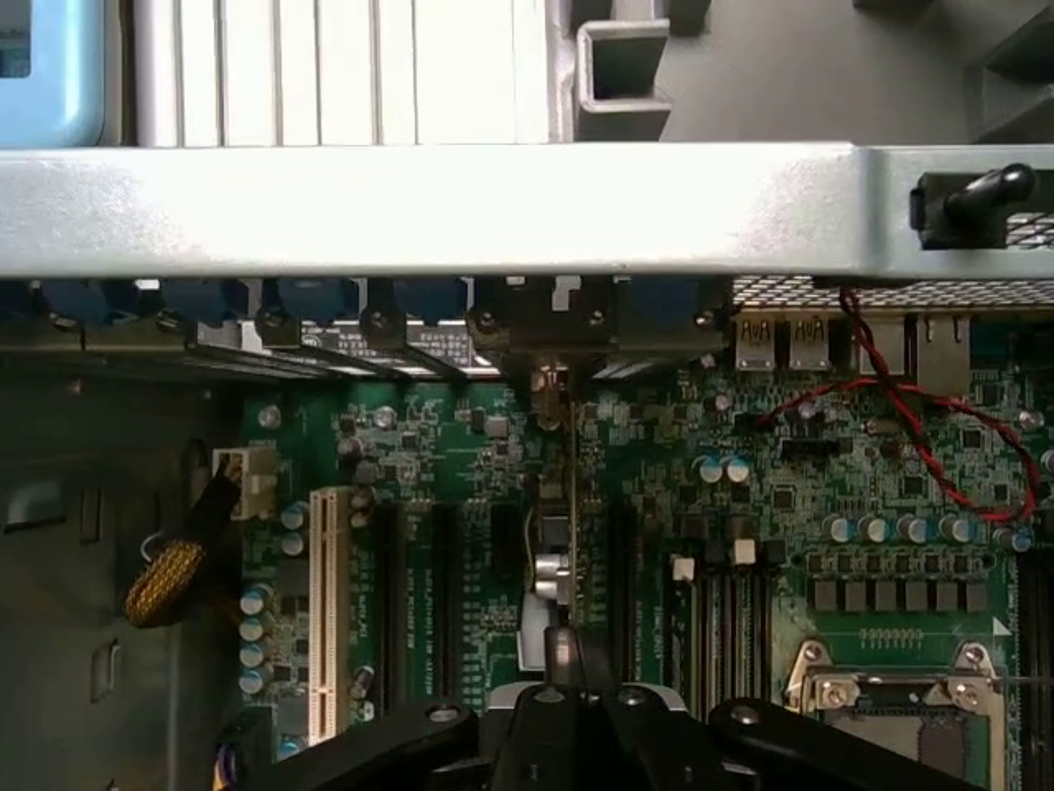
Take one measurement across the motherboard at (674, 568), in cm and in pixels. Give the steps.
Actual size ≈ 27.4 cm
Edge pixels: (245, 550), (1018, 584)
Apparent size = √((1018 − 245)² + (584 − 550)²) = 774 px
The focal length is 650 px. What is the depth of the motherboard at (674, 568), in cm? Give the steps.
Distance from the camera = focal length × actual size ÷ apparent size = 650 × 27.4 ÷ 774 = 23.0 cm
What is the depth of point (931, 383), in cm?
19.9
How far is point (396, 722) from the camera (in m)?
0.10
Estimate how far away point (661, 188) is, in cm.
8.0
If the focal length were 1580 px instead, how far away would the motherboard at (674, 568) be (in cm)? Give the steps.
Distance from the camera = focal length × actual size ÷ apparent size = 1580 × 27.4 ÷ 774 = 55.9 cm
